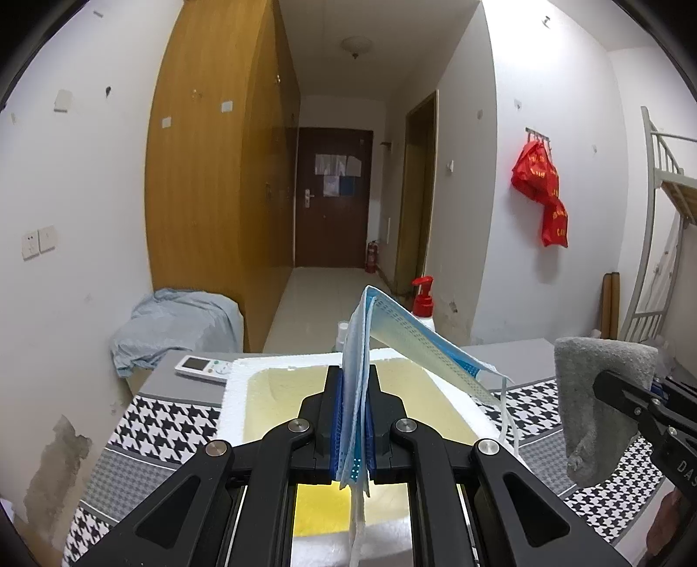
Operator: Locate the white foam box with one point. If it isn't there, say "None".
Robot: 235,379
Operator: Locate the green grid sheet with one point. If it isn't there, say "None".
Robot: None
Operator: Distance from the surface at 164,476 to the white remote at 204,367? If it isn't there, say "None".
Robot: approximately 8.7 inches
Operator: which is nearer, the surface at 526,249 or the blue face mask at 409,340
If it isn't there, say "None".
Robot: the blue face mask at 409,340
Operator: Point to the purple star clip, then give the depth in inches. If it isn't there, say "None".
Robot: None
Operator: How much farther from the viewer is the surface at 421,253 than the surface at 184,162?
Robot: approximately 52.7 inches
